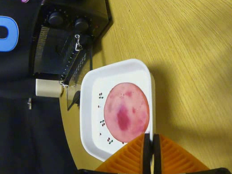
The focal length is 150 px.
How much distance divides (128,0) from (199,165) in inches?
14.77

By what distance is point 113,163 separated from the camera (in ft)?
0.319

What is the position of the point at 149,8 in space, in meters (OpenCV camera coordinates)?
(0.054, -0.170, 0.235)

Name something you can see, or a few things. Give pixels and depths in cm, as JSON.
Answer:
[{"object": "pale cylindrical handle", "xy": [48, 88], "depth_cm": 74.1}, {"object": "toaster oven", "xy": [67, 30], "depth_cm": 33.0}, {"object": "white tray", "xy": [92, 88], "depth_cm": 27.3}]

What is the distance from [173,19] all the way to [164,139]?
195 millimetres

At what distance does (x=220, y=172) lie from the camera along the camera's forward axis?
0.178ft

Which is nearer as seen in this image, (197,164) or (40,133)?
(197,164)

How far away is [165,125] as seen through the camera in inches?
8.65

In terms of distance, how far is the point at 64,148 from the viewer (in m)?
0.842

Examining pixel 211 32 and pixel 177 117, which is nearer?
pixel 211 32

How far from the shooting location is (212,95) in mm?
152

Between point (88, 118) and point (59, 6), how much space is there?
277 millimetres

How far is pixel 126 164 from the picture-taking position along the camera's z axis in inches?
3.74

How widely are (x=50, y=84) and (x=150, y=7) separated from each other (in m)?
0.683

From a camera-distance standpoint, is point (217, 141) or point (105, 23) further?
point (105, 23)

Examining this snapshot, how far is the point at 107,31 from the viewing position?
14.68 inches

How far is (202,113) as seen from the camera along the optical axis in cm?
16.5

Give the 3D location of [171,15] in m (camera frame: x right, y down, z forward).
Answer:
(0.082, -0.131, 0.194)
